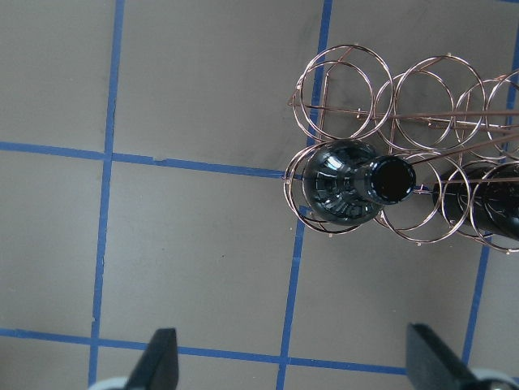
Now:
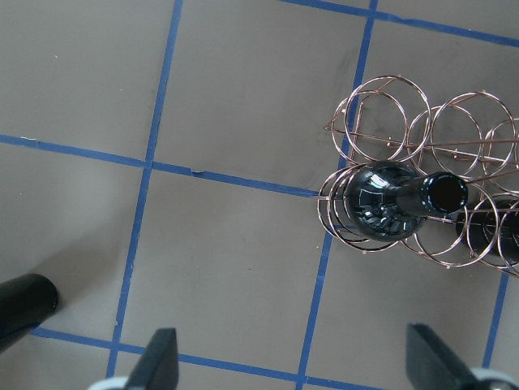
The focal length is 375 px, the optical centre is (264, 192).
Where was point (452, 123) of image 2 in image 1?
[424, 87]
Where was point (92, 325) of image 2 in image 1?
[69, 323]
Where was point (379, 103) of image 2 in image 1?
[346, 72]
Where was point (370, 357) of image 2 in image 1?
[352, 334]
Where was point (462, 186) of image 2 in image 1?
[409, 171]
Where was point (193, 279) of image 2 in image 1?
[166, 271]
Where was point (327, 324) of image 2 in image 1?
[306, 305]
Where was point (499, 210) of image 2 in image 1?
[471, 181]
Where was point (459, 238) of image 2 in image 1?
[433, 211]
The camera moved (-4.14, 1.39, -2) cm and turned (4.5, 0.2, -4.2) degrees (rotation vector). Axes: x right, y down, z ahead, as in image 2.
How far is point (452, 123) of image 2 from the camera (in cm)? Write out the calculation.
In image 1: (424, 87)
Lens distortion: small
Corrected for the turn = (424, 87) rotated by (-4.5, -0.2, 4.2) degrees = (426, 130)
Disparity in x = 426 - 452 = -26 px
Pixels from centre = 426 - 264 = 162 px
Depth = (focal length · move right - pixels from centre · move ahead) / disparity = (375 · (-4.14) - 162 · (-2)) / (-26) = (-1552.5 - (-324)) / (-26) = -1228.5 / (-26) = 47.2 cm
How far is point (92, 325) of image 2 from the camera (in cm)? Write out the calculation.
In image 1: (69, 323)
Lens distortion: small
Corrected for the turn = (69, 323) rotated by (-4.5, -0.2, 4.2) degrees = (51, 342)
Disparity in x = 51 - 92 = -41 px
Pixels from centre = 51 - 264 = -213 px
Depth = (focal length · move right - pixels from centre · move ahead) / disparity = (375 · (-4.14) - (-213) · (-2)) / (-41) = (-1552.5 - 426) / (-41) = -1978.5 / (-41) = 48.3 cm
